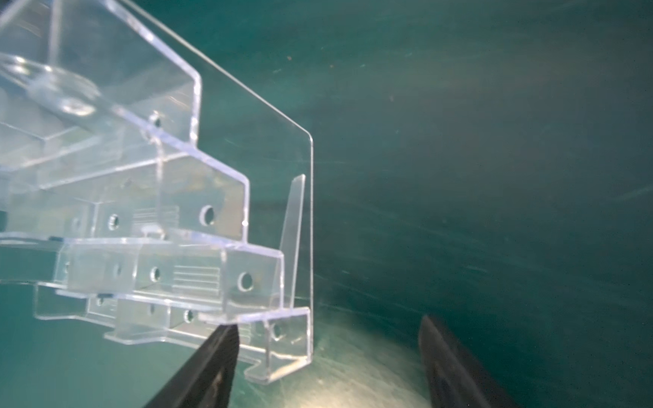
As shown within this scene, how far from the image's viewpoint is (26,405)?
0.800 ft

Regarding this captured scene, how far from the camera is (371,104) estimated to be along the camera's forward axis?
12.3 centimetres

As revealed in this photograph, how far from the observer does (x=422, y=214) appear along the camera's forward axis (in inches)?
4.27

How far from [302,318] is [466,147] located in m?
0.101

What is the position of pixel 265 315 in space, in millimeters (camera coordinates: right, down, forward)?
(-23, 39, 100)

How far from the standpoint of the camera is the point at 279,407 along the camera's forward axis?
5.10 inches

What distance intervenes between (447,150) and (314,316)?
9.4 centimetres

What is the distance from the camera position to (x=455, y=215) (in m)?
0.103

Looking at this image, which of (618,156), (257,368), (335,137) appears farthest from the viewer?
(335,137)

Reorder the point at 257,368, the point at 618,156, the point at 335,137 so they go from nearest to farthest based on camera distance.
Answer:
the point at 618,156 → the point at 257,368 → the point at 335,137

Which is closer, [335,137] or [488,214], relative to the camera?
[488,214]

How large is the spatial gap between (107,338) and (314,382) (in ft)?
0.581

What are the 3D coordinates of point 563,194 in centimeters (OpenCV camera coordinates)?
(8.2, -0.3, 8.9)

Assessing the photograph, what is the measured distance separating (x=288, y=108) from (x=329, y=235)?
2.89 inches

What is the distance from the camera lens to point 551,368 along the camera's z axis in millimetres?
87

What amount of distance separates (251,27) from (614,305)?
217 millimetres

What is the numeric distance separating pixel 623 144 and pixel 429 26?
83 mm

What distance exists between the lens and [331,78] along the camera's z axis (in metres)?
0.134

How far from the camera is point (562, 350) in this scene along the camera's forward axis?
8.6 cm

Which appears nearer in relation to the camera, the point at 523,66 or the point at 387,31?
the point at 523,66

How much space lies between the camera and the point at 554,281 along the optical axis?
0.290 feet

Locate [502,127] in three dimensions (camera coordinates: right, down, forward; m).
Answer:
(0.069, -0.028, 0.098)

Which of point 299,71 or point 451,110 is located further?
point 299,71
